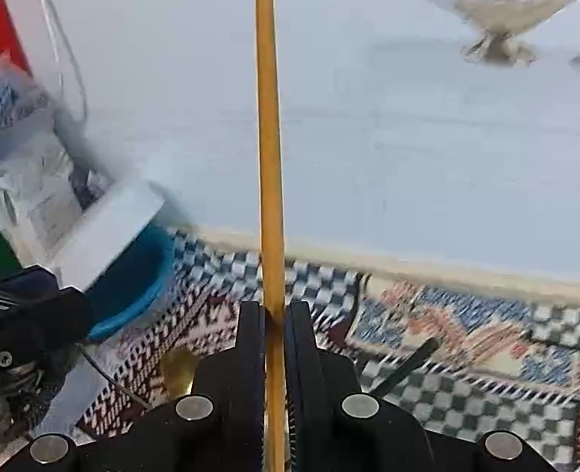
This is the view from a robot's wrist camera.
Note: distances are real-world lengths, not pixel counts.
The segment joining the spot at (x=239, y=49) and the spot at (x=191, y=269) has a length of 277mm.
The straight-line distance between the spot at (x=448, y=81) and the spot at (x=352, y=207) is 159mm.
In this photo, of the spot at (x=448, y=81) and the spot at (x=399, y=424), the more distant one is the spot at (x=448, y=81).
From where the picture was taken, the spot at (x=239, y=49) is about 365mm away.
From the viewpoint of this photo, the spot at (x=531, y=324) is 378mm away.
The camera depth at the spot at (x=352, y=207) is 433mm.
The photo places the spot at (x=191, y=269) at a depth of 544mm.
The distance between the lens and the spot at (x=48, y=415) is 404mm.
